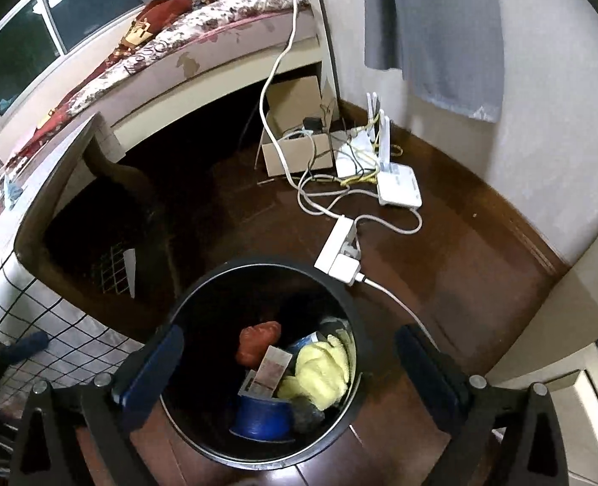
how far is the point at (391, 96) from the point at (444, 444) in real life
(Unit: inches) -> ~34.6in
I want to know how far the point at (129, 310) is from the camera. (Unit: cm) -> It's 31.9cm away.
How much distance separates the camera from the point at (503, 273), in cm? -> Roughly 45.8cm from the viewpoint.
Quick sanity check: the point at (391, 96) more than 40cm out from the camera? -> Yes.
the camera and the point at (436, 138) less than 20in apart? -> No.
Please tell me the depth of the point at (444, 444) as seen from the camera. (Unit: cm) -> The camera is 30.0cm from the point at (444, 444).
